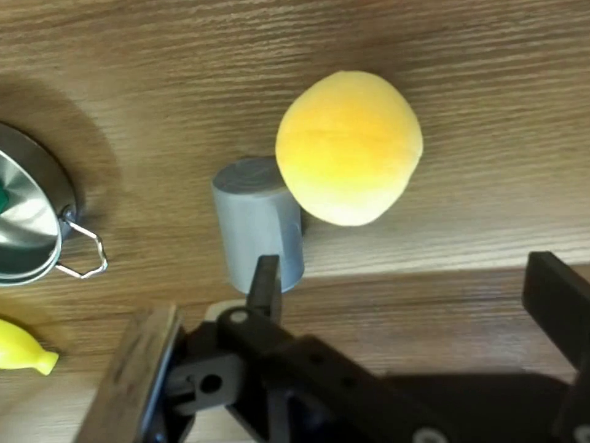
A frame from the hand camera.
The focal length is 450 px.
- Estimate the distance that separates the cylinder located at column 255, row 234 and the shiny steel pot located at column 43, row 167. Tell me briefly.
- approx 4.7 in
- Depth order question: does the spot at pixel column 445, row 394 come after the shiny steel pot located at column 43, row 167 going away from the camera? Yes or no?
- no
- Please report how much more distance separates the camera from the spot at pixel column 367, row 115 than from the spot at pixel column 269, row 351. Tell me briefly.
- The spot at pixel column 367, row 115 is 2.8 in farther back.
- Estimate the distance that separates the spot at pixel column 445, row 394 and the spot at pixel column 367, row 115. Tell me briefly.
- 4.3 in
